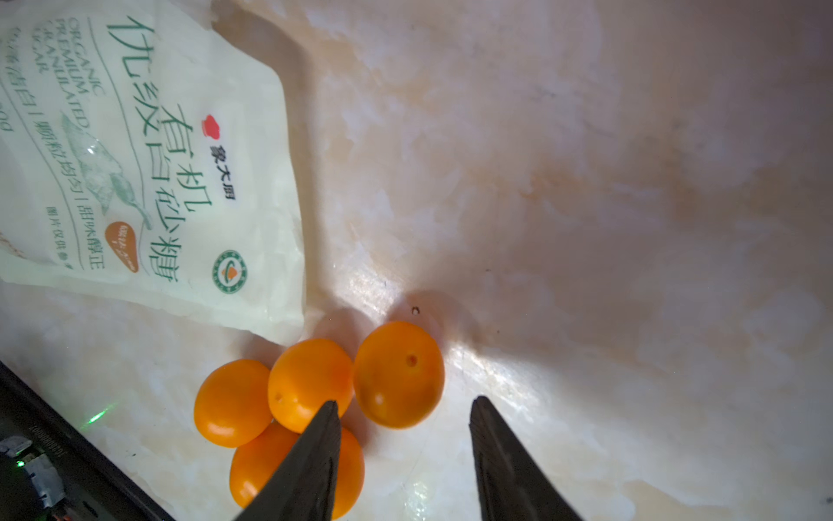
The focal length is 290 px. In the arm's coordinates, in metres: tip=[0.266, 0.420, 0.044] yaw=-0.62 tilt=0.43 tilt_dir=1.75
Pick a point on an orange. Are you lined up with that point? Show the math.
Orange: at (400, 370)
Where the gripper would land: (403, 412)
Error right in the picture: about -0.002 m
Error up in the picture: about 0.013 m
Picture right, in the arm's axes = (cos(yaw), sin(yaw)) = (cos(-0.62), sin(-0.62)) = (0.814, -0.581)
Picture up, in the arm's axes = (-sin(yaw), cos(yaw)) = (0.581, 0.814)
Move = error right * picture right + error up * picture up = -0.002 * (0.814, -0.581) + 0.013 * (0.581, 0.814) = (0.006, 0.012) m
Target = tip + move = (0.266, 0.420) + (0.006, 0.012) = (0.272, 0.432) m
Length of the move = sqrt(0.006^2 + 0.012^2) = 0.013 m
Lined up (within 0.02 m)? 0.013 < 0.02, so yes
